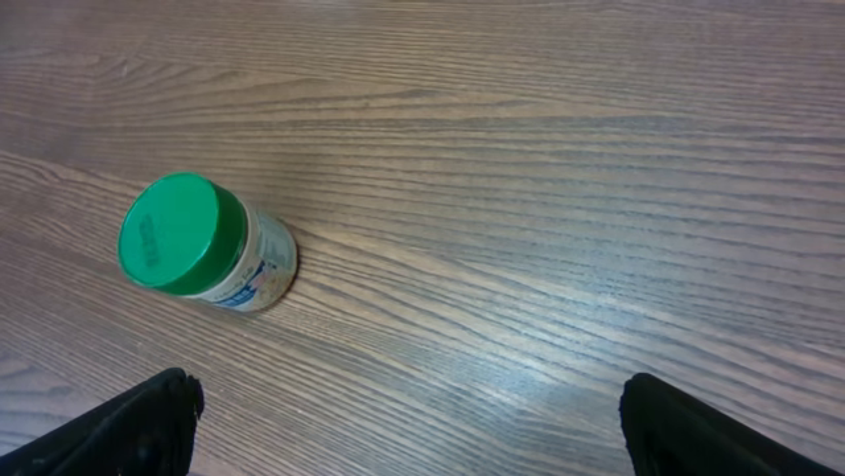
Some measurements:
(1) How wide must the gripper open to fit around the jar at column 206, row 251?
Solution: 2.4 in
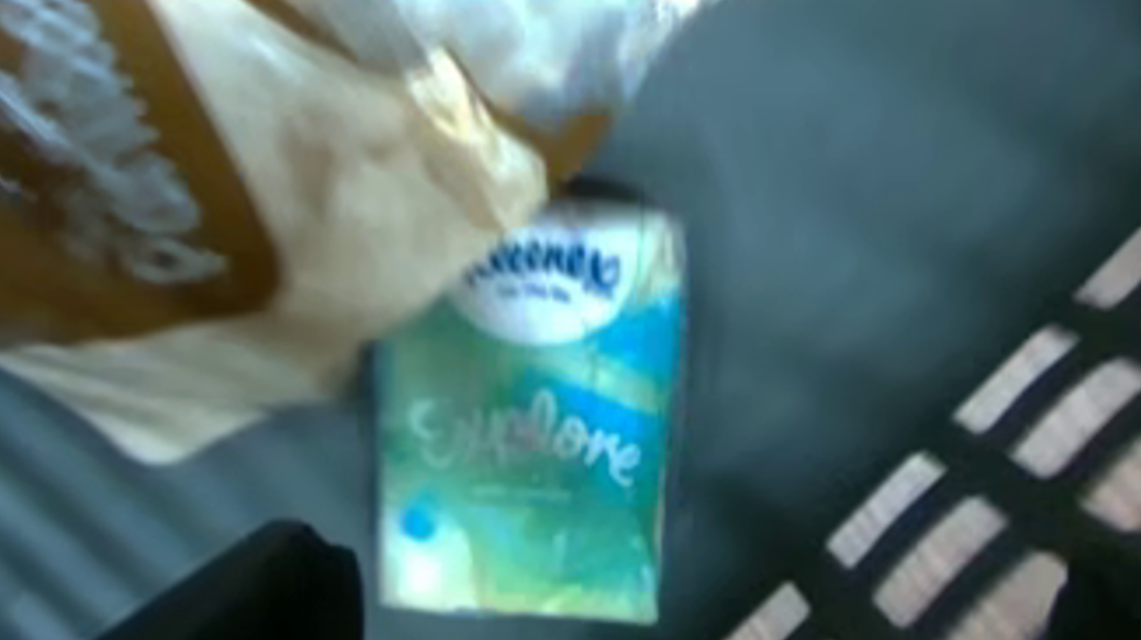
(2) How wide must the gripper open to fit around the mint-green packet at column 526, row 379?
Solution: 2.1 in
